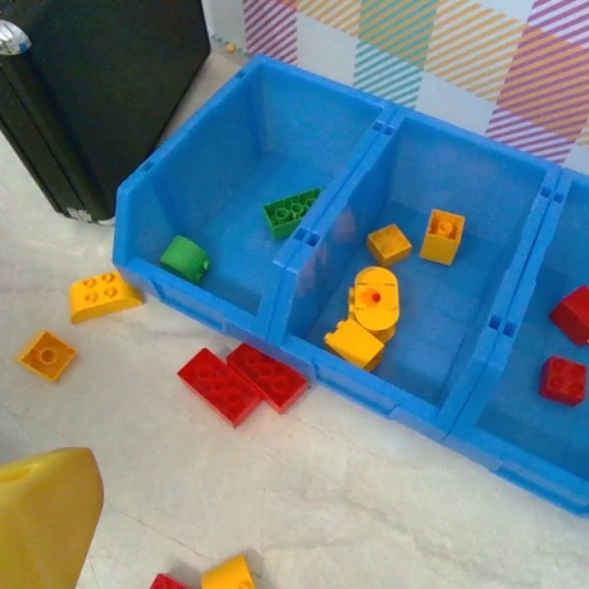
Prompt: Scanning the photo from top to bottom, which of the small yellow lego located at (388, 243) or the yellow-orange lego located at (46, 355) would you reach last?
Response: The yellow-orange lego.

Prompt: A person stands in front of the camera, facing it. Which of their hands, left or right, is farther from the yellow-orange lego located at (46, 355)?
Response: Left.

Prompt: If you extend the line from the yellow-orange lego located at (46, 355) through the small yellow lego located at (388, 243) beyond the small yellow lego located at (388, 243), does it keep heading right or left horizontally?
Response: Right.

